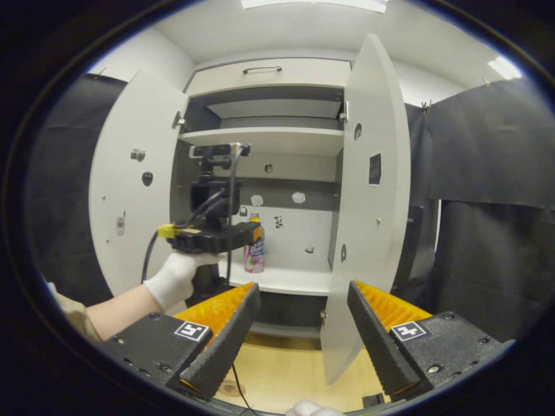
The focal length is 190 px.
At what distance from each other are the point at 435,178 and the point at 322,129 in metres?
0.86

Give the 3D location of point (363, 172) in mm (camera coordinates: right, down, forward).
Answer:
(126, -61, 248)

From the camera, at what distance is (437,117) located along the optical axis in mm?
663

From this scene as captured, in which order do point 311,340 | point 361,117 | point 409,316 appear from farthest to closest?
1. point 311,340
2. point 361,117
3. point 409,316

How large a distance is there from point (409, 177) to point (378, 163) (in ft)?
0.18

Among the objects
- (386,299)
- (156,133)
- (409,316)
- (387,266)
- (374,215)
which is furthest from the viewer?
(156,133)

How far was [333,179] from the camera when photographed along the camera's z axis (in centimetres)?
66.6

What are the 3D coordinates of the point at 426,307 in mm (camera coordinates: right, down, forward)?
(872, 692, 683)

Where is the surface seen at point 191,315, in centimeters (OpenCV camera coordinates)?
(-5.6, 7.3, 8.7)

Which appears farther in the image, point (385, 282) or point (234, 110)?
point (234, 110)

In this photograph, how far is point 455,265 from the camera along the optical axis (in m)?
0.54

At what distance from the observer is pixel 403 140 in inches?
5.44

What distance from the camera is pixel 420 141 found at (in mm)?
811

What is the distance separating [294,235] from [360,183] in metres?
0.48

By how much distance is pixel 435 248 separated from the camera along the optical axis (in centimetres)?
81.2

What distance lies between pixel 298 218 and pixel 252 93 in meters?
0.53

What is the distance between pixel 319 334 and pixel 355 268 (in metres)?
0.42

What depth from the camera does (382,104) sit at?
16.2 cm

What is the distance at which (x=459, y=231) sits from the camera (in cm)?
55.3

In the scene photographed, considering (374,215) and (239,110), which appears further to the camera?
(239,110)

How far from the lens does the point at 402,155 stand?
0.14 meters

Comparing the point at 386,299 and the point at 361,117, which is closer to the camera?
the point at 386,299

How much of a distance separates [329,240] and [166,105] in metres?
0.75
